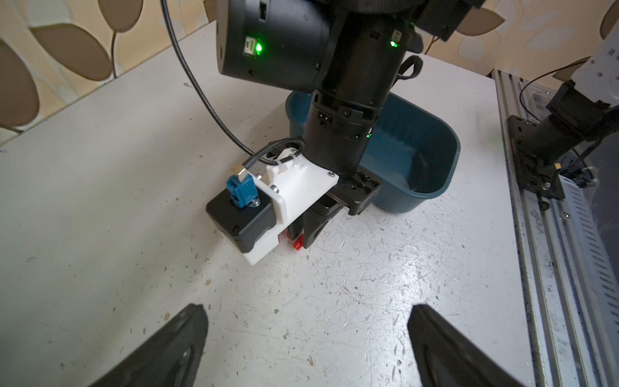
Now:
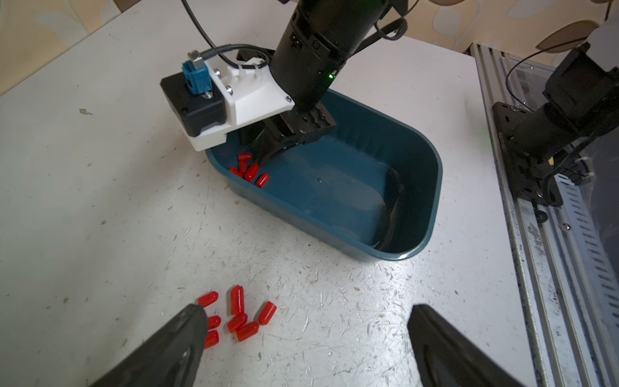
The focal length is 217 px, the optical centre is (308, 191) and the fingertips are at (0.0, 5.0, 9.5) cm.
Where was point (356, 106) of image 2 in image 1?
[394, 98]
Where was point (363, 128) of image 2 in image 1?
[398, 118]
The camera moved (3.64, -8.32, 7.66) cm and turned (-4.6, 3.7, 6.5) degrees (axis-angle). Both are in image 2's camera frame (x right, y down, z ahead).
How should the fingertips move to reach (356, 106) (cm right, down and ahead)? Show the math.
Match in image 1: (394, 98)
Lens distortion: small, but non-square pixels can throw off triangulation
Depth by eye ≈ 27.1 cm
Right of the camera ≈ 5.9 cm
Down from the camera ≈ -9.9 cm
Offset = (right, down, depth) - fingertips = (5.9, -9.9, 27.1) - (0.0, 5.0, 9.5) = (5.9, -14.9, 17.6) cm
Is that point where the fingertips would close? no
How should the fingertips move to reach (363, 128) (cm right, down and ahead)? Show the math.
Match in image 1: (398, 118)
Lens distortion: small, but non-square pixels can throw off triangulation
Depth by eye ≈ 28.8 cm
Right of the camera ≈ 7.3 cm
Down from the camera ≈ -7.8 cm
Offset = (right, down, depth) - fingertips = (7.3, -7.8, 28.8) - (0.0, 5.0, 9.5) = (7.3, -12.8, 19.3) cm
Is that point where the fingertips would close? no
